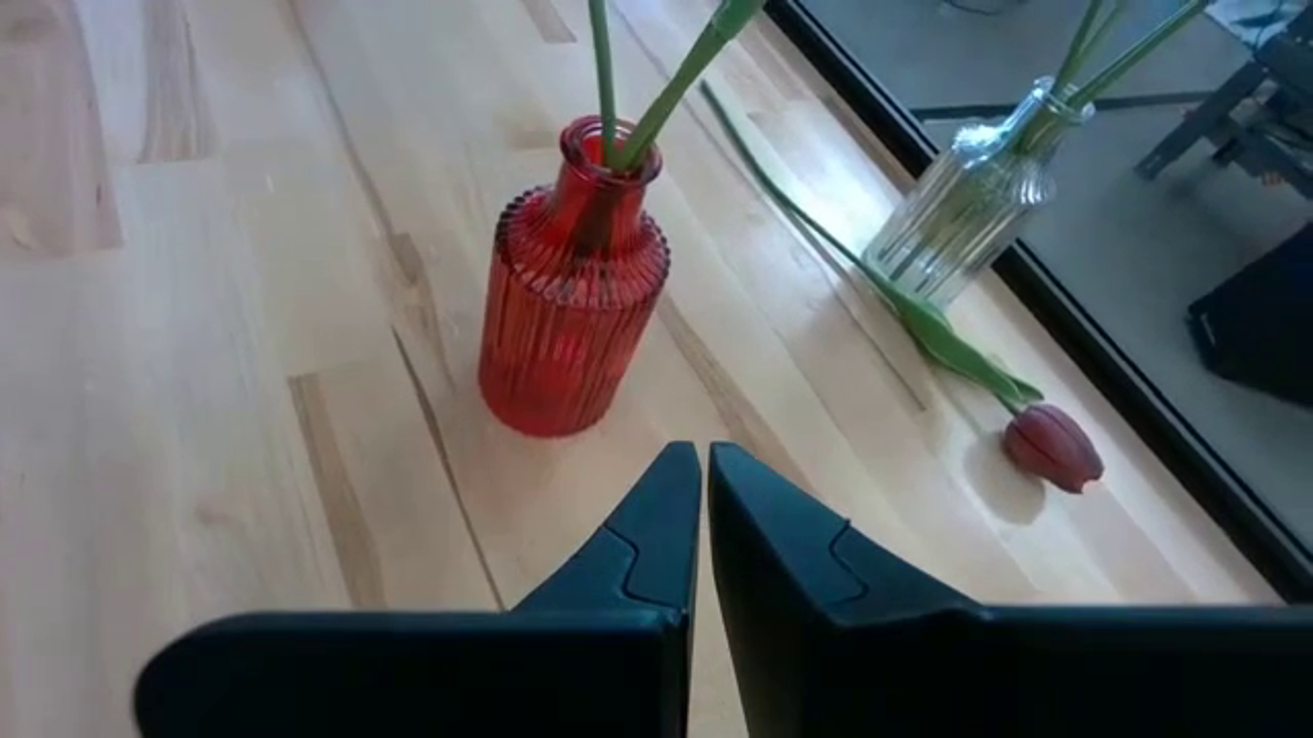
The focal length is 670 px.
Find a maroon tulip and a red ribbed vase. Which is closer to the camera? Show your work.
Maroon tulip: at (1047, 441), depth ≈ 31.8 cm
Red ribbed vase: at (581, 255), depth ≈ 20.5 cm
Depths: 20.5 < 31.8
Answer: red ribbed vase
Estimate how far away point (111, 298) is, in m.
0.256
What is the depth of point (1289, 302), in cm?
177.0
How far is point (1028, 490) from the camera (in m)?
0.332
